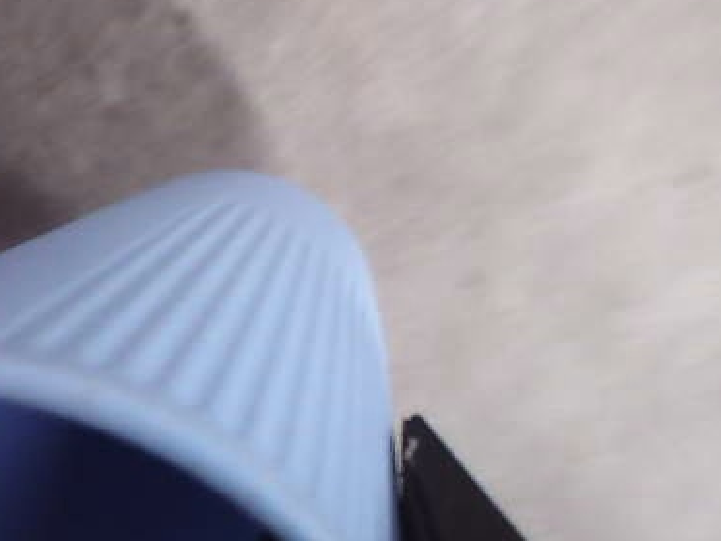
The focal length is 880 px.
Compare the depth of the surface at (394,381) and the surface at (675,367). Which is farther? surface at (675,367)
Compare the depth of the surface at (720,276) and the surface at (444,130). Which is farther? surface at (720,276)
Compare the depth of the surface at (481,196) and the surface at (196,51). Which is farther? surface at (481,196)
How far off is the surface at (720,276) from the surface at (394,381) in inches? 4.9
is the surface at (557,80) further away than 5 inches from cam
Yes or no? yes
